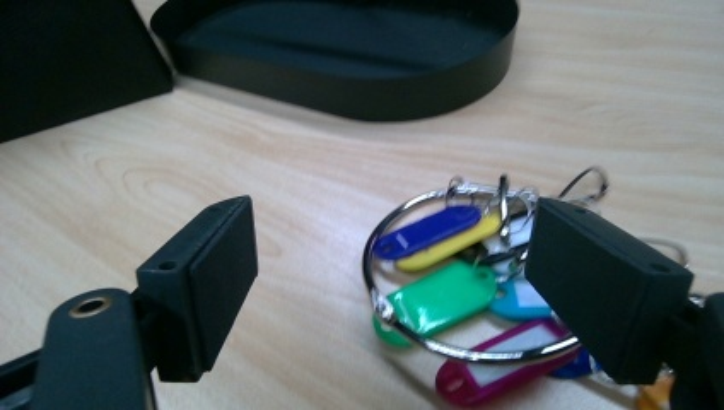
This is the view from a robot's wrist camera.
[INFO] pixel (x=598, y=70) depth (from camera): 224 mm
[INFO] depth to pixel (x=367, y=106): 211 mm
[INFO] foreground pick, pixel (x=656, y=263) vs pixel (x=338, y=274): pixel (x=656, y=263)
